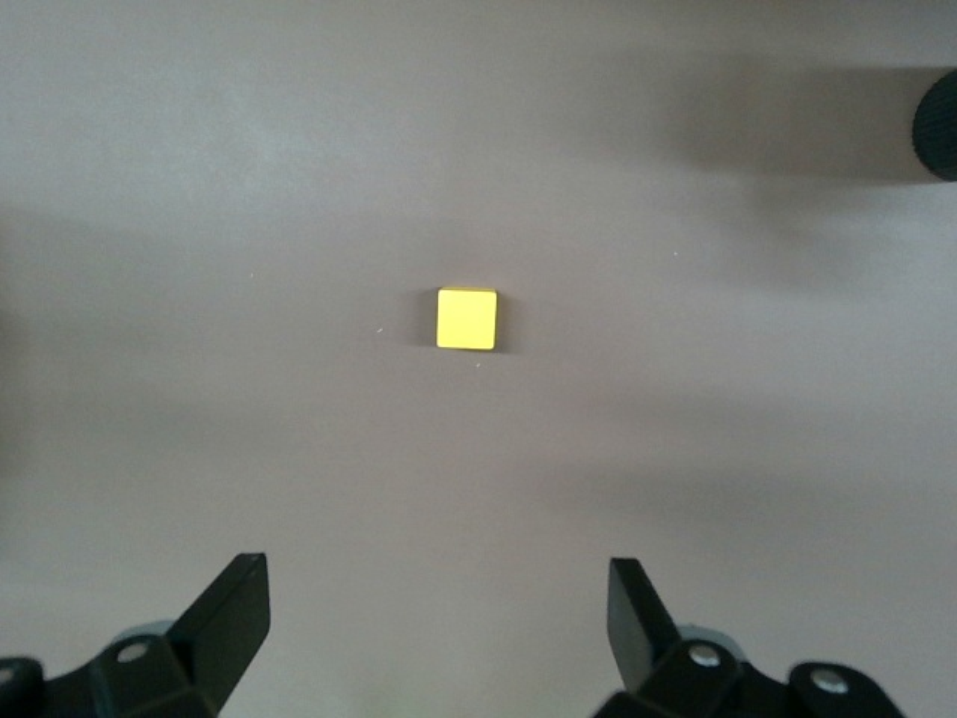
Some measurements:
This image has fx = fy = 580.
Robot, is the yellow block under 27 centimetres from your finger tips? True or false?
False
